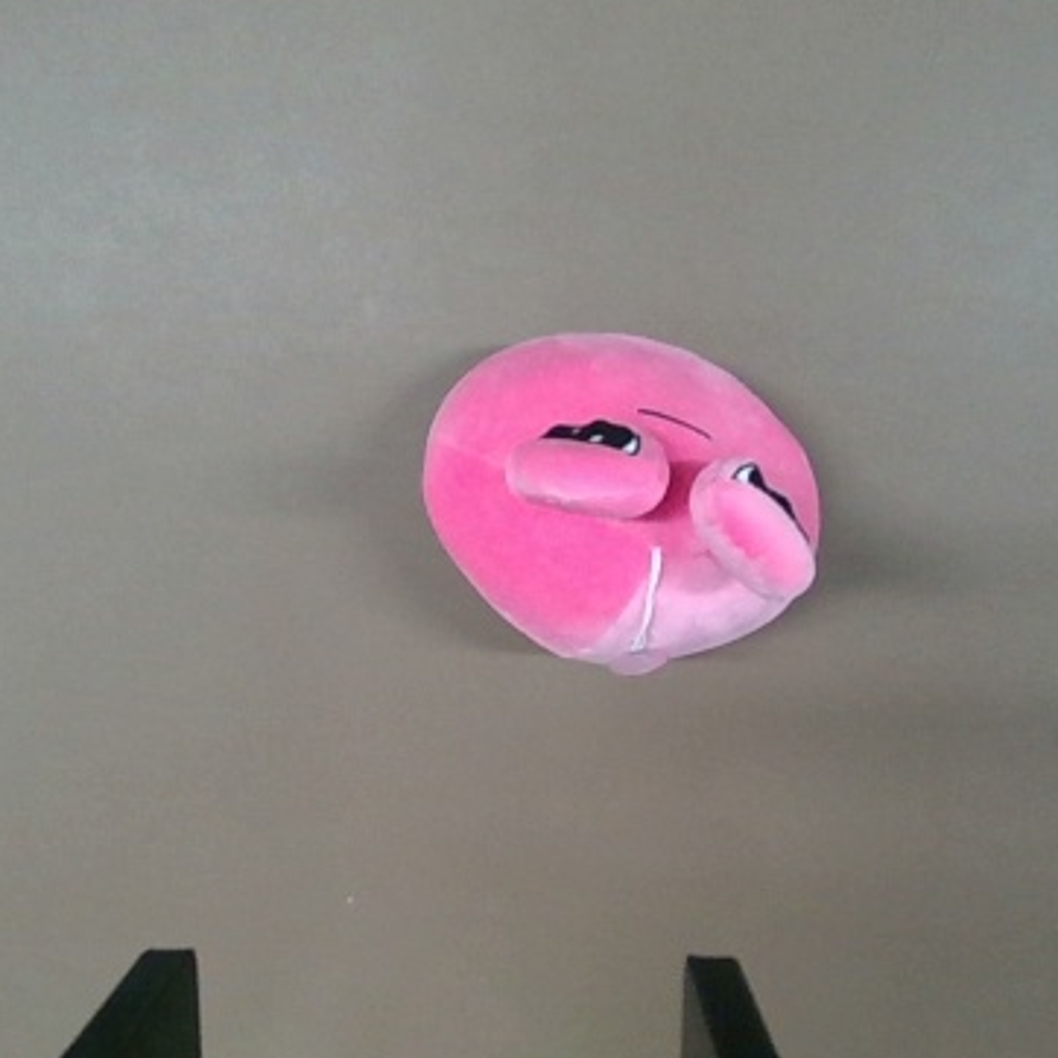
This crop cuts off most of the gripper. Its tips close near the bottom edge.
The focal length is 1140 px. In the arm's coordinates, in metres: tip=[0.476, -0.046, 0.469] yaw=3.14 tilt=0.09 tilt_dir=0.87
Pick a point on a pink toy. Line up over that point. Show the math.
Pink toy: at (623, 501)
Where the gripper would land: (534, 634)
Error right in the image ≈ 0.037 m
Error up in the image ≈ 0.065 m
Image right, in the arm's axes = (cos(yaw), sin(yaw)) = (cos(3.14), sin(3.14)) = (-1.000, 0.002)
Image up, in the arm's axes = (-sin(yaw), cos(yaw)) = (-0.002, -1.000)
Move = error right · image right + error up · image up = 0.037 · (-1.000, 0.002) + 0.065 · (-0.002, -1.000) = (-0.037, -0.065) m
Target = tip + move = (0.476, -0.046) + (-0.037, -0.065) = (0.439, -0.111) m
Distance to move = √((-0.037)² + (-0.065)²) = 0.075 m
Lined up before the move (within 0.02 m)? 0.075 ≥ 0.02, so no
